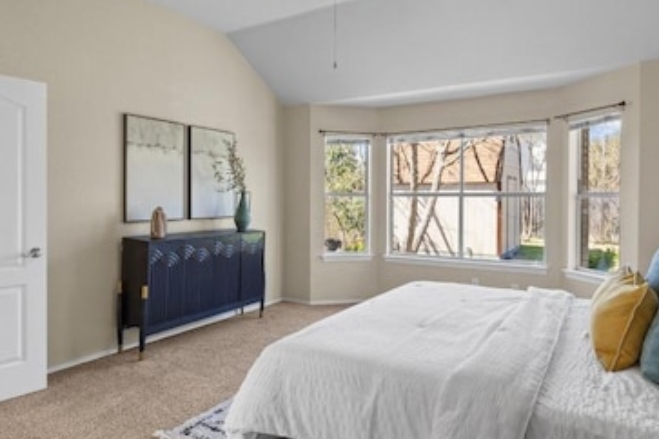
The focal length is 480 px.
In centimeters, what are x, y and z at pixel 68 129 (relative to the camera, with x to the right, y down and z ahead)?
(-193, -67, 349)

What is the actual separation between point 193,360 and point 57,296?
1.09 m

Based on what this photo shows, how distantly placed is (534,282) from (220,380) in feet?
10.9

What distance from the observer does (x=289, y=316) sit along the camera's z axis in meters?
5.05

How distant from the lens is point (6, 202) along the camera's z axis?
116 inches

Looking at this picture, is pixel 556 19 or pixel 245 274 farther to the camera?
pixel 245 274

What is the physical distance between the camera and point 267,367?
2158mm

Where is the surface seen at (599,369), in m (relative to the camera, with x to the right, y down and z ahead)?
(1.09, 0.60, 1.95)

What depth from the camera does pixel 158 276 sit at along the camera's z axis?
12.4 feet

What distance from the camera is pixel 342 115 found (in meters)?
5.63

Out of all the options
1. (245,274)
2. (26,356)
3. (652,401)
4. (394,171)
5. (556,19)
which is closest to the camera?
(652,401)

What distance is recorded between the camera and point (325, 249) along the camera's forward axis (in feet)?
19.0

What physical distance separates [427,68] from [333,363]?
3.41m

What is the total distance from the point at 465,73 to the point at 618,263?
2.25 meters

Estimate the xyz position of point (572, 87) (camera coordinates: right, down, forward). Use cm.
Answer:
(238, -130, 459)

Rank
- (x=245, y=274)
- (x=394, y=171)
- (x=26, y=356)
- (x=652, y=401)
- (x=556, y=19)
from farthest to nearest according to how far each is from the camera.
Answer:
(x=394, y=171) > (x=245, y=274) > (x=556, y=19) > (x=26, y=356) > (x=652, y=401)

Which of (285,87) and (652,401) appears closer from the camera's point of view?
(652,401)

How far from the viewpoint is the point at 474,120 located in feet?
17.0

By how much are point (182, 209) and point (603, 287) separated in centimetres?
342

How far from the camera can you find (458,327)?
2.45 metres

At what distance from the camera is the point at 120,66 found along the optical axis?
3813 mm

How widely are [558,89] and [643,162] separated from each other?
1.18 meters

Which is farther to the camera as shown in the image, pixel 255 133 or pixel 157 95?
pixel 255 133
